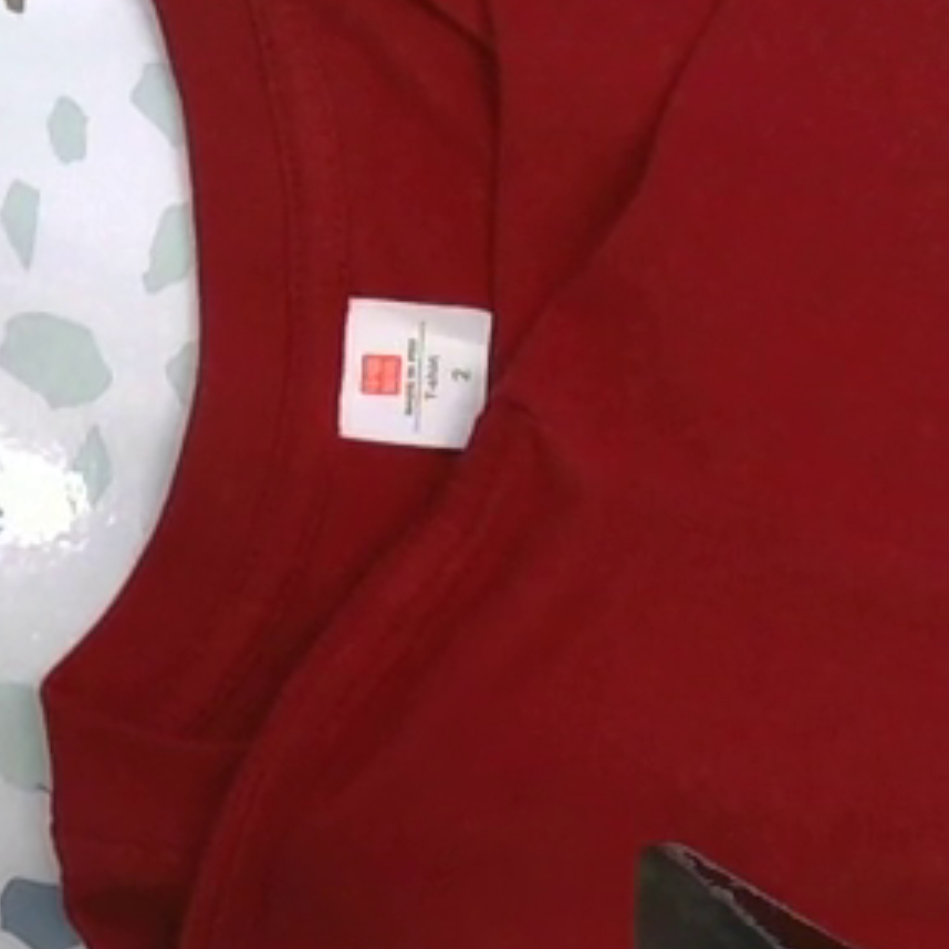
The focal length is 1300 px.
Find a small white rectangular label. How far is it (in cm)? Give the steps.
Position in the image: (416, 356)
Endpoints: (345, 368), (484, 380)
Size in the image = sqrt((484 - 345)^2 + (380 - 368)^2) = 140 px
Real size ≈ 2.5 cm
Distance from the camera = focal length * real size / size in the image = 1300 * 2.5 / 140 = 23.2 cm
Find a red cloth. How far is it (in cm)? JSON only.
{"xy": [894, 539], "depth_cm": 23.4}
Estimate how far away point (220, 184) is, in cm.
22.5
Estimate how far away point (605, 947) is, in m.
0.229
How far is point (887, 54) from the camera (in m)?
0.234
